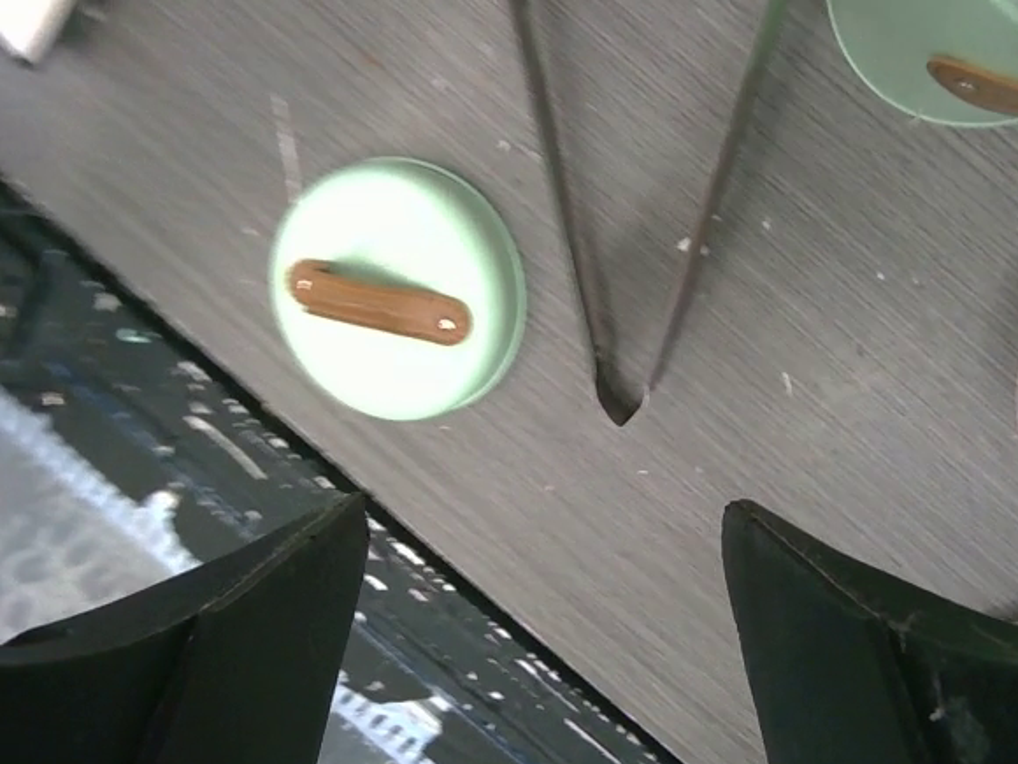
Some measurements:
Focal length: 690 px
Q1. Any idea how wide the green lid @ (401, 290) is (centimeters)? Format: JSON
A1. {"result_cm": 10.8}

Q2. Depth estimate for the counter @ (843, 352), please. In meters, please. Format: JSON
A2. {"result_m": 0.260}

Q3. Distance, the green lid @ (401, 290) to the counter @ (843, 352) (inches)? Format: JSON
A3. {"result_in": 6.8}

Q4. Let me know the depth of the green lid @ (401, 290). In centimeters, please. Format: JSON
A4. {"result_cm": 27.0}

